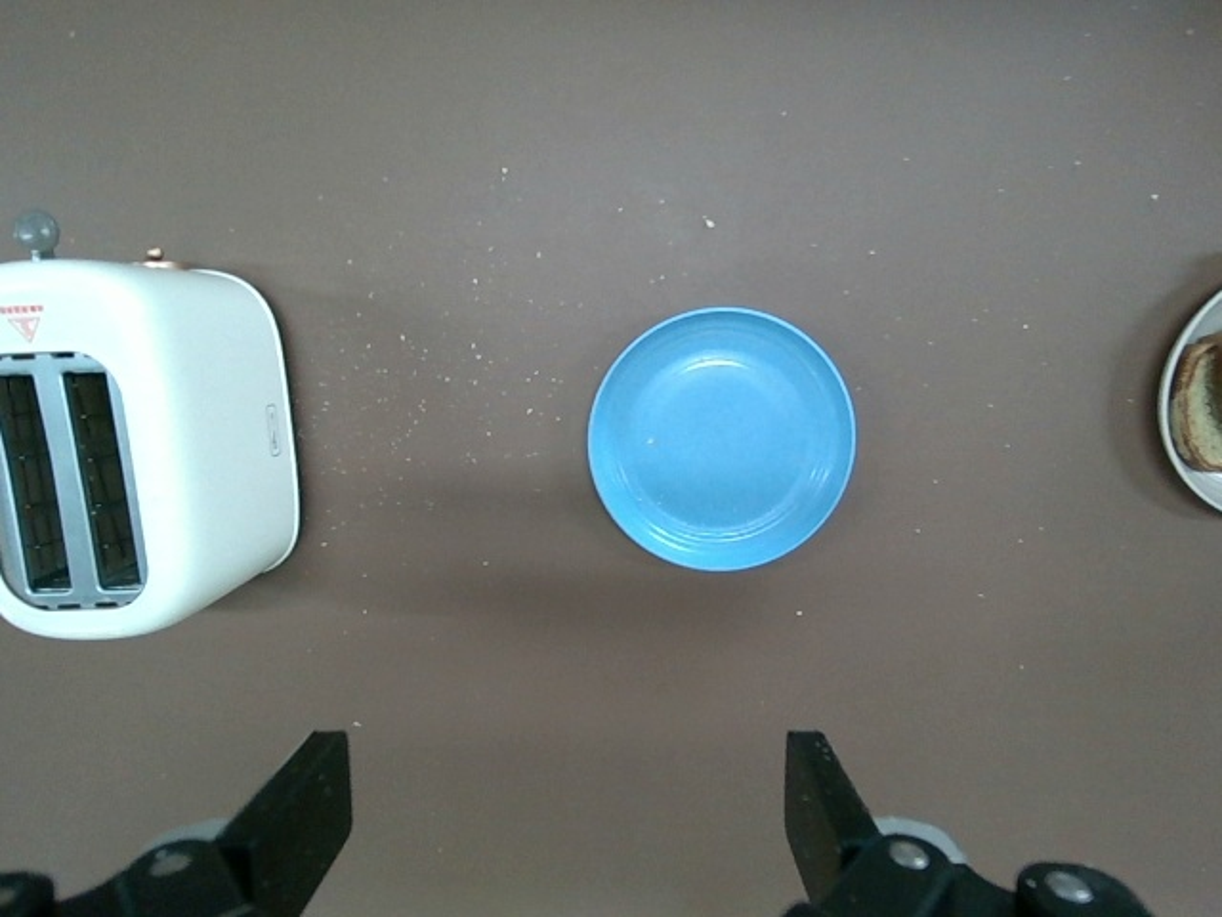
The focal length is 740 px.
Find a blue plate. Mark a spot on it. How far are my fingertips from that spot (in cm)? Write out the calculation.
Where the fingertips would meet: at (571, 746), depth ≈ 16.4 cm
Blue plate: at (722, 430), depth ≈ 56.2 cm
Ahead = object depth − fingertip depth = 56.2 − 16.4 = 39.8 cm
Right of the fingertips ≈ 9.0 cm
Down from the fingertips ≈ -9.0 cm
Total distance = √(ahead² + right² + down²) = √(39.8² + 9.0² + (-9.0)²) = 41.8 cm
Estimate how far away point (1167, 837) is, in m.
0.628
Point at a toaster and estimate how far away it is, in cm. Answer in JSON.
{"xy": [149, 459], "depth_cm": 41.5}
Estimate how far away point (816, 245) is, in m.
0.543
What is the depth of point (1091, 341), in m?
0.552
